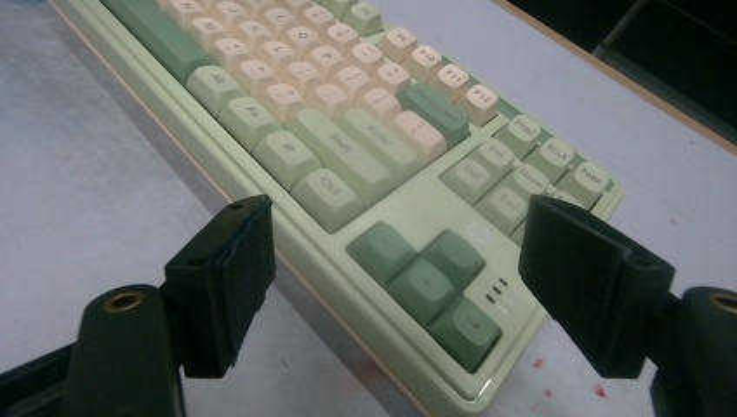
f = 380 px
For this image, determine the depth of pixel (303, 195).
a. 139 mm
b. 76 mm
a
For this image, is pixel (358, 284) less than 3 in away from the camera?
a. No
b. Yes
a
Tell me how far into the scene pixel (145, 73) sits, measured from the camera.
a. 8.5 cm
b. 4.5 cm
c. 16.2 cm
c
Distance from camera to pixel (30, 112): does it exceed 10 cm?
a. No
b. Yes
b
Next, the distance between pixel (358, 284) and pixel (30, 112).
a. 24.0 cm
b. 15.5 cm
b
